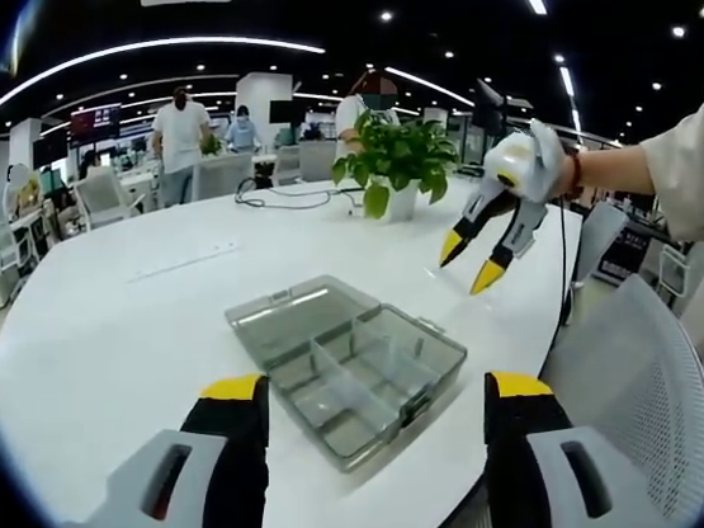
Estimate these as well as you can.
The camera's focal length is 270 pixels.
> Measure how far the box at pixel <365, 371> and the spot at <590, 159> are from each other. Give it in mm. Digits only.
365
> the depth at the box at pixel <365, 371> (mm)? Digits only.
267
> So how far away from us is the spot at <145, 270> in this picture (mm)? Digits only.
429
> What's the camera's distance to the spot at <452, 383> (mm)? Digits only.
247
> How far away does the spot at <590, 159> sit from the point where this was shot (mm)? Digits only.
205
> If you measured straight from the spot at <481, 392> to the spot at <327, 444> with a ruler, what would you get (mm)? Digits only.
173
